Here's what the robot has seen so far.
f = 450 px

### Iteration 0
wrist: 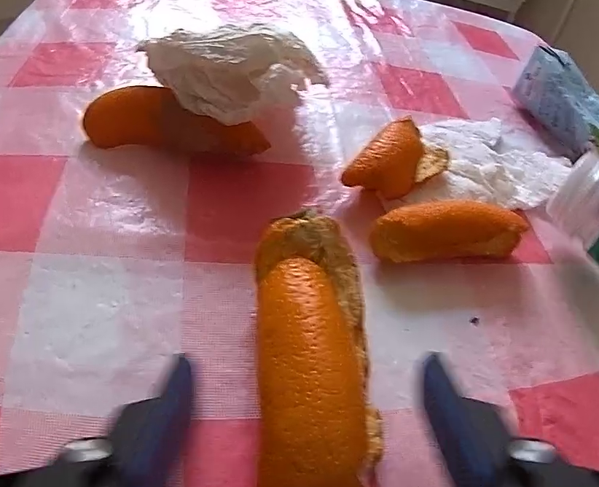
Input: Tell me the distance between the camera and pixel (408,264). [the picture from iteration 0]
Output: 17.2 centimetres
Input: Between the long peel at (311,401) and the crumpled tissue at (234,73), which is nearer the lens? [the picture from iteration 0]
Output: the long peel

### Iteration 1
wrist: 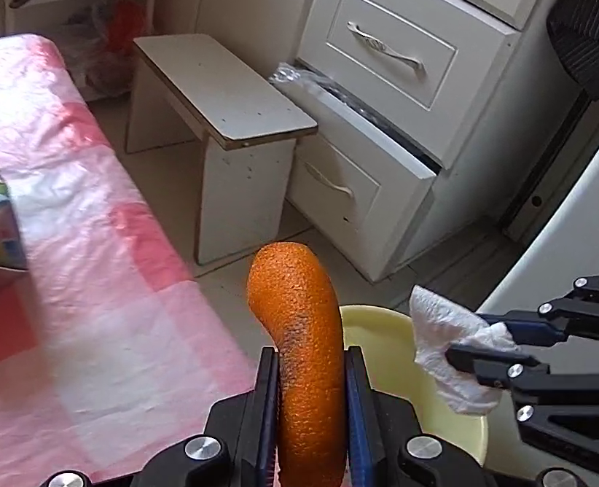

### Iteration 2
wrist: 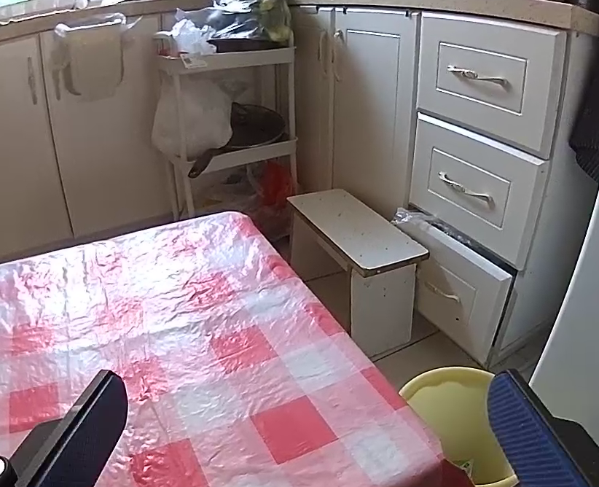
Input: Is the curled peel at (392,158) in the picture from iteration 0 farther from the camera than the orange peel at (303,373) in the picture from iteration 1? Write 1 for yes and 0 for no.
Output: 1
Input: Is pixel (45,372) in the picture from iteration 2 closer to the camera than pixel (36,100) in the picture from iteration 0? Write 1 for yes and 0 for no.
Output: 0
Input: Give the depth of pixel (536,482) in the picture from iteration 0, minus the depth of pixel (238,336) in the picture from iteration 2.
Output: -39.5 centimetres
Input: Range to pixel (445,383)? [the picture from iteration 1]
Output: 21.6 centimetres
